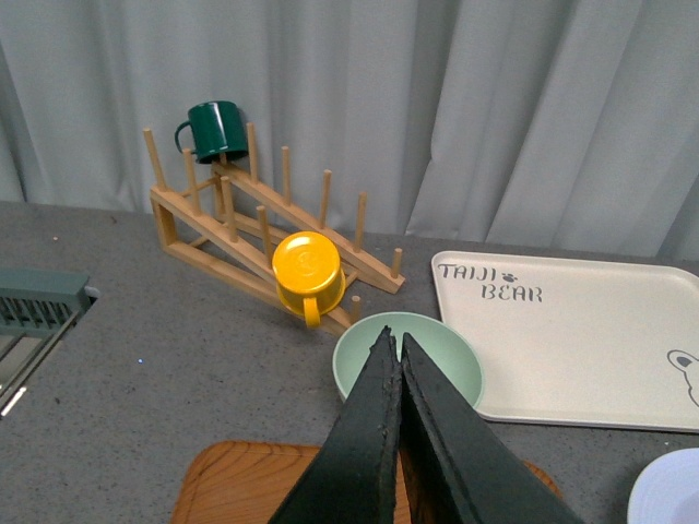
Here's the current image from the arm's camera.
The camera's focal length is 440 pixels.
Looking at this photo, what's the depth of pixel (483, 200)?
The depth is 25.6 inches.
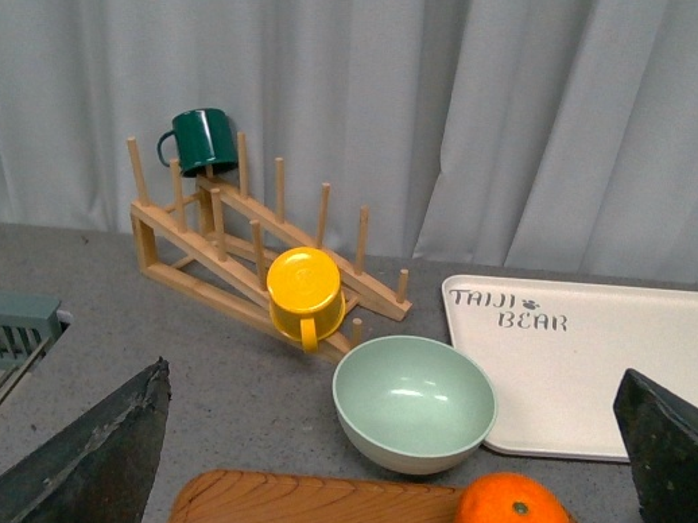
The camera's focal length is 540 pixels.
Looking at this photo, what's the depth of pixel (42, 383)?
The depth is 19.5 inches.
